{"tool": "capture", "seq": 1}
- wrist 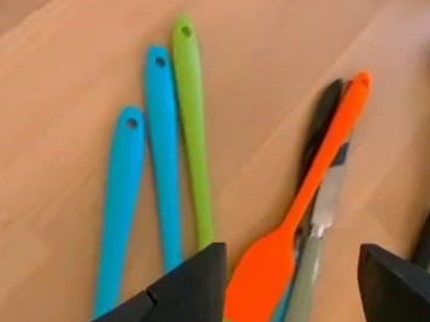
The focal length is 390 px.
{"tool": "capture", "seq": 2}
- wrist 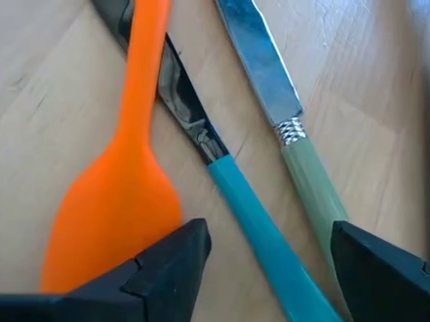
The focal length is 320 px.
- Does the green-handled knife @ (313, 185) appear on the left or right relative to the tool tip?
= right
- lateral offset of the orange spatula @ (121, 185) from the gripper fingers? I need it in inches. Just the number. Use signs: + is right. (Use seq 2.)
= -1.7
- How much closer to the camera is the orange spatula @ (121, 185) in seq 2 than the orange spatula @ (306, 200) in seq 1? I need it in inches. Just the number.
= 6.9
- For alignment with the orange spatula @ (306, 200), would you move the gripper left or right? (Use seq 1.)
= right
